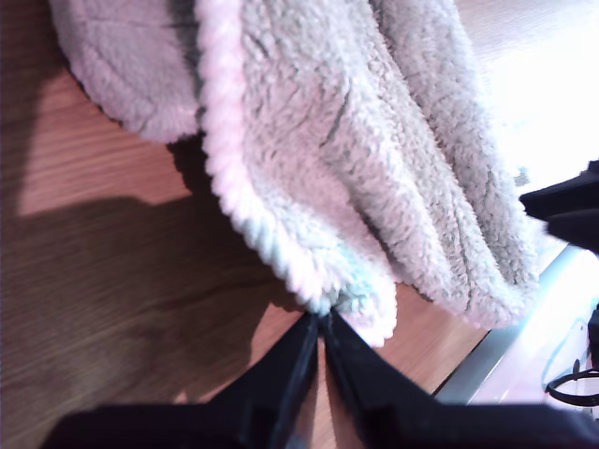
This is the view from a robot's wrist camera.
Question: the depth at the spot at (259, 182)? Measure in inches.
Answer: 4.9 in

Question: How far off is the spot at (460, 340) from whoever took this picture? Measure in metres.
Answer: 0.250 m

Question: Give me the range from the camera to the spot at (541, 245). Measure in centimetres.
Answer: 32.2 cm

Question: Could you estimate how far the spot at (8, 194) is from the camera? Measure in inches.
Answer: 4.1 in

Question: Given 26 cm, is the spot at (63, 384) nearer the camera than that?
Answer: Yes

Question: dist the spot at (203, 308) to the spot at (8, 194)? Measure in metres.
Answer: 0.063 m

